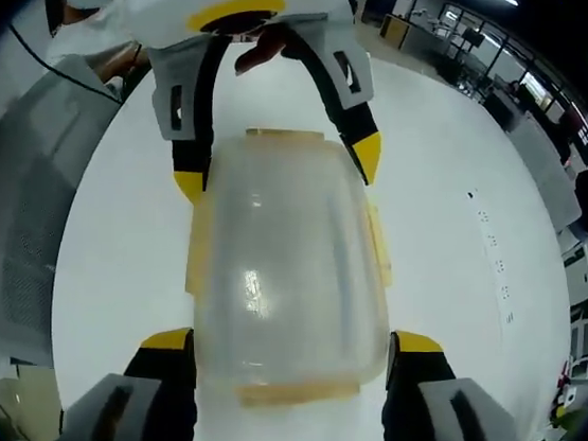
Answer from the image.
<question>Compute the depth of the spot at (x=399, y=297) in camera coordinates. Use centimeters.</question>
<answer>about 19.3 centimeters</answer>
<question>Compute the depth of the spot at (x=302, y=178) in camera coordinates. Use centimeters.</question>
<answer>about 19.2 centimeters</answer>
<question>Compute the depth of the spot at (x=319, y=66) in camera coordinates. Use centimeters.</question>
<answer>about 9.7 centimeters</answer>
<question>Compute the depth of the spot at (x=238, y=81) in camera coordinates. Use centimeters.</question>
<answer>about 33.0 centimeters</answer>
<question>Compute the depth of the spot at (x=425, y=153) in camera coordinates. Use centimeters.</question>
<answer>about 30.6 centimeters</answer>
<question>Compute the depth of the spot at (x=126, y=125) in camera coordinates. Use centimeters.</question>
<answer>about 25.5 centimeters</answer>
